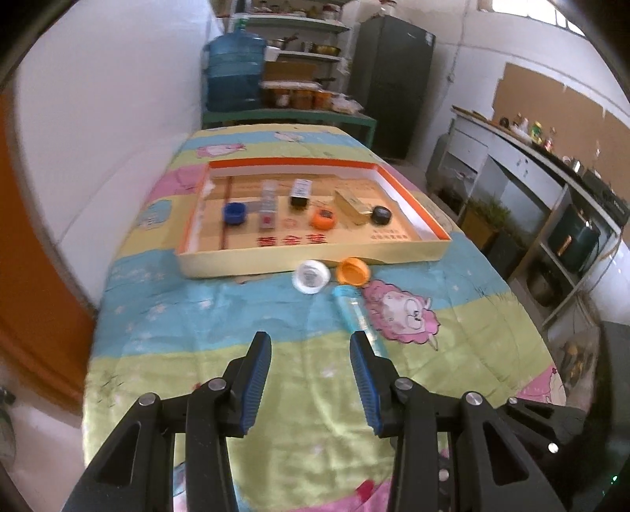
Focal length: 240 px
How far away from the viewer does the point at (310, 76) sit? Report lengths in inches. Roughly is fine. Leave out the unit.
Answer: 35
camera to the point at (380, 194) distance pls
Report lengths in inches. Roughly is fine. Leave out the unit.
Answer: 15
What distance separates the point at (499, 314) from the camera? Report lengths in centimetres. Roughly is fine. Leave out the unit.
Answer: 23
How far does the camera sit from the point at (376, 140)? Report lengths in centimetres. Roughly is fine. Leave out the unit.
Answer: 193
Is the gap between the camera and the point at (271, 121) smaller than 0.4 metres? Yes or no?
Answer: no
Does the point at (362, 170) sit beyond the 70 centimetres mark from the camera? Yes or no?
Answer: no
